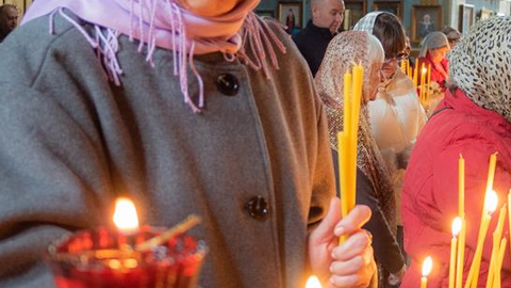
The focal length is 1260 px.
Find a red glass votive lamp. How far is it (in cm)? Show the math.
Location: (125, 274)
Edges: (54, 274), (197, 272)
Size in pixels = sqrt((197 - 54)^2 + (274 - 272)^2) = 143 px
Actual size: about 8.7 cm
Depth = focal length * actual size / size in pixels = 1260 * 8.7 / 143 = 76.7 cm
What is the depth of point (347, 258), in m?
1.425
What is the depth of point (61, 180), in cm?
118.3
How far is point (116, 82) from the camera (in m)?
1.358
